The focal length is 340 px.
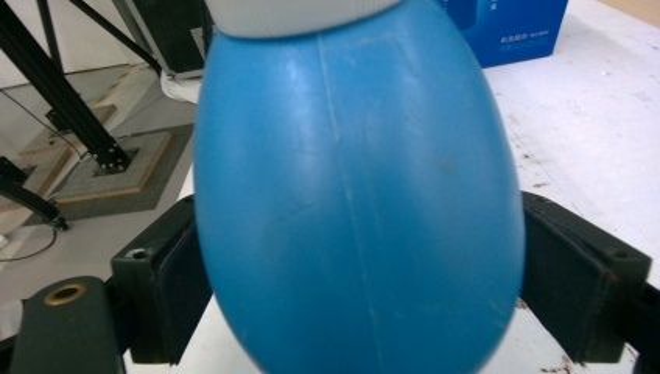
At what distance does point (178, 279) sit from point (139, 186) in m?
1.53

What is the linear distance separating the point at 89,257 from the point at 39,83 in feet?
2.17

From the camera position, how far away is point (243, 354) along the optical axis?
0.19 m

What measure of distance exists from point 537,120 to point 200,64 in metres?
1.90

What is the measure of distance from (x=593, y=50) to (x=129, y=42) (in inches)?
86.48

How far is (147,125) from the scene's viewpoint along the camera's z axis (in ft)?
5.92

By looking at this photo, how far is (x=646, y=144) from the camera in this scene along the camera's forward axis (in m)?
0.24

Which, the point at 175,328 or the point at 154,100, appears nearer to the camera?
the point at 175,328

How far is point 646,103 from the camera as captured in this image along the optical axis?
27.6 centimetres

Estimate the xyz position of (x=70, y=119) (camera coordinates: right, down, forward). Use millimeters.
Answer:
(-1020, -265, 1324)

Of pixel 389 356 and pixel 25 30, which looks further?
pixel 25 30

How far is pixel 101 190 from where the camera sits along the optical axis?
4.656 ft

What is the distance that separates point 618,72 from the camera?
0.31 m

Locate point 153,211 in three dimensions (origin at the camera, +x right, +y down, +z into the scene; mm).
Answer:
(-679, 95, 1300)

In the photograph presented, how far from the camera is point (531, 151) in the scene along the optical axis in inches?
10.28

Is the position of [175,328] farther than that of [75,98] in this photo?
No

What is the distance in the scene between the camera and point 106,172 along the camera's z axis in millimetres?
1514
